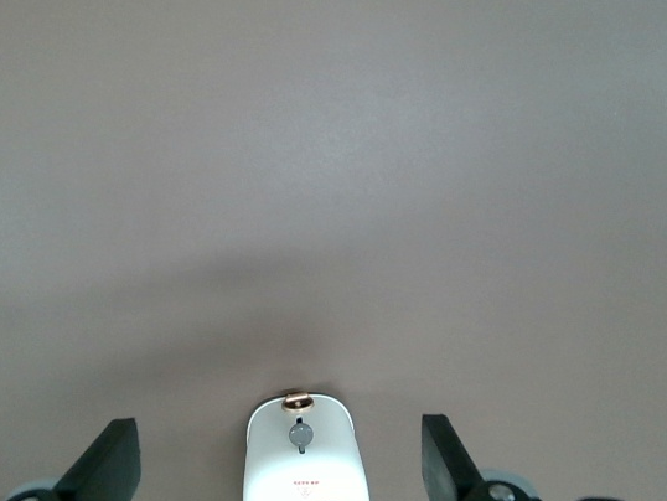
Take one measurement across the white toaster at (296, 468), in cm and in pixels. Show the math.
Real size ~ 12.9 cm
Edge pixels: (244, 468), (363, 468)
Apparent size = 363 - 244 = 119 px
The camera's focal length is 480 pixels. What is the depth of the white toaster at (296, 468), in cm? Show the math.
Distance = focal length * real size / apparent size = 480 * 12.9 / 119 = 52.0 cm
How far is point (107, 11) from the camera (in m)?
0.556
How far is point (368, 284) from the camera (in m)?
0.613
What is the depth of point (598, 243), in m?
0.619
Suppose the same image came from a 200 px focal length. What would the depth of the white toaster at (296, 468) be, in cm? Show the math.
Distance = focal length * real size / apparent size = 200 * 12.9 / 119 = 21.7 cm
